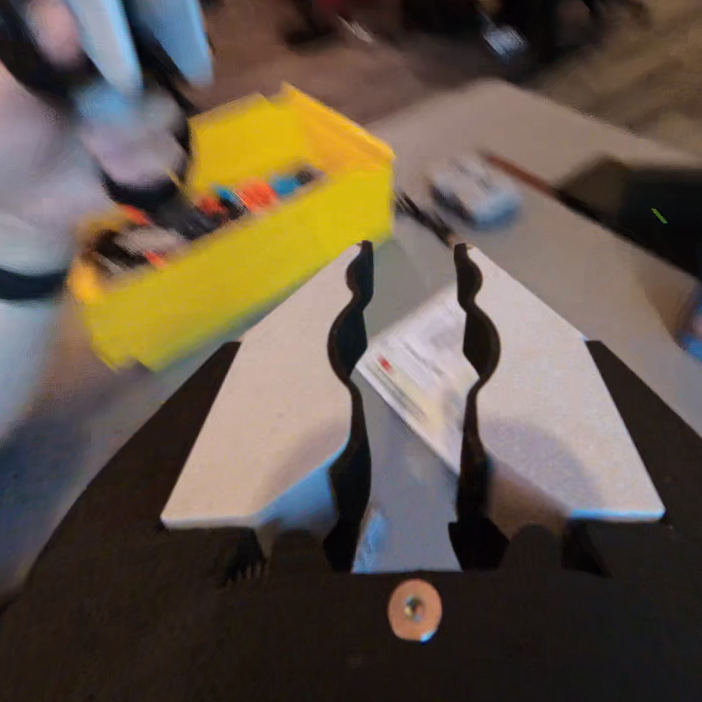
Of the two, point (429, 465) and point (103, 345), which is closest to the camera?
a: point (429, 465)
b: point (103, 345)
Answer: a: point (429, 465)
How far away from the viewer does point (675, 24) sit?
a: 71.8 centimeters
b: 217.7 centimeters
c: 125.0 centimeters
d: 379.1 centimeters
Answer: b: 217.7 centimeters
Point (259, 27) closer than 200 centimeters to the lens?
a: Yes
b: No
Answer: b: No
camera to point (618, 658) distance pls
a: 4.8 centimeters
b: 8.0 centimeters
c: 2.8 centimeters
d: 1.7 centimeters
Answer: a: 4.8 centimeters
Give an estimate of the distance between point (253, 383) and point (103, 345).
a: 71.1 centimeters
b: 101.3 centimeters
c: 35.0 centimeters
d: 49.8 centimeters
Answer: c: 35.0 centimeters
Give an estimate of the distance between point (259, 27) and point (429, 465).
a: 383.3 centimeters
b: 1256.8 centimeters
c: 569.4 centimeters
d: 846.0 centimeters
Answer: a: 383.3 centimeters
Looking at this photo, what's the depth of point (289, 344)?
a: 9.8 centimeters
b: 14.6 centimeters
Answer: a: 9.8 centimeters
